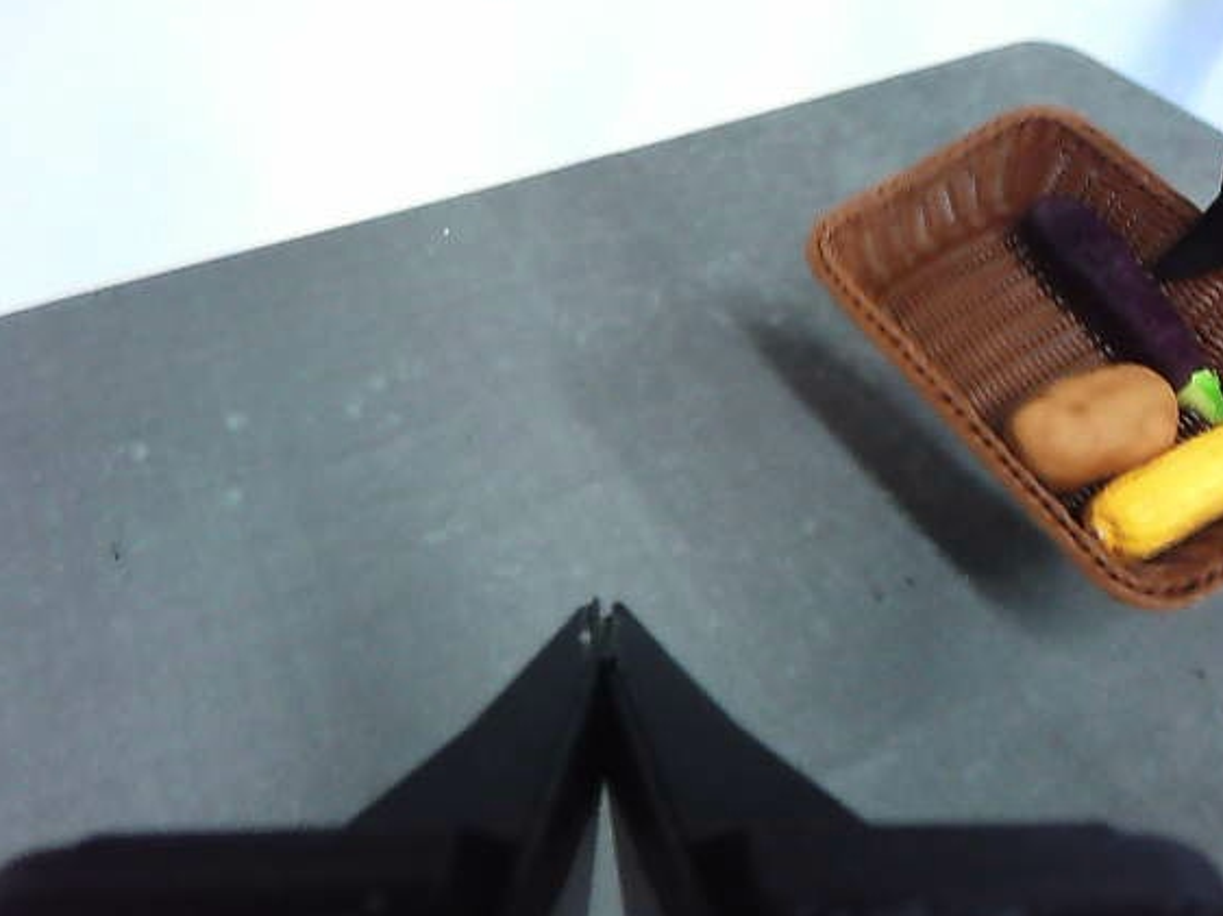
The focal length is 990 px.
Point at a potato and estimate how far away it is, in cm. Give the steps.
Pixel: (1100, 423)
Opposite edges: (1017, 452), (1173, 397)
Apparent size = √((1173 − 1017)² + (452 − 397)²) = 165 px
True size ≈ 8.7 cm
Depth = focal length × true size ÷ apparent size = 990 × 8.7 ÷ 165 = 52.2 cm
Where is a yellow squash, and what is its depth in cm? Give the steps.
Pixel: (1167, 499)
Opposite edges: (1173, 450), (1214, 519)
Apparent size = √((1214 − 1173)² + (519 − 450)²) = 80 px
True size ≈ 4.0 cm
Depth = focal length × true size ÷ apparent size = 990 × 4.0 ÷ 80 = 49.5 cm
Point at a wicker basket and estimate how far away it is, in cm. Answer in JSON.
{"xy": [921, 255], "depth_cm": 64.4}
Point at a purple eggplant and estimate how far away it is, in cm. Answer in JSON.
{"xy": [1086, 260], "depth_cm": 60.5}
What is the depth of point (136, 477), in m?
0.663
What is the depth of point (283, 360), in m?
0.740
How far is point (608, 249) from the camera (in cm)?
83.4
